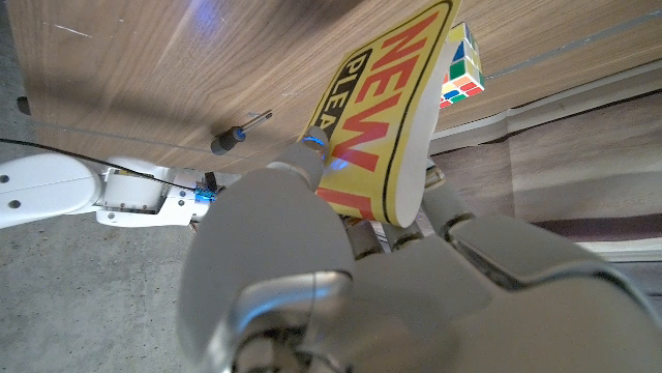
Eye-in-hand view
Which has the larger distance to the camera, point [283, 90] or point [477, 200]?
point [477, 200]

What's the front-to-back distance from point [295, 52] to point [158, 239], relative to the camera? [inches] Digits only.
16.6

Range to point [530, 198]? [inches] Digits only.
16.2

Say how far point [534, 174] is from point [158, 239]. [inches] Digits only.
37.4

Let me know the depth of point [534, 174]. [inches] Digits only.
16.4

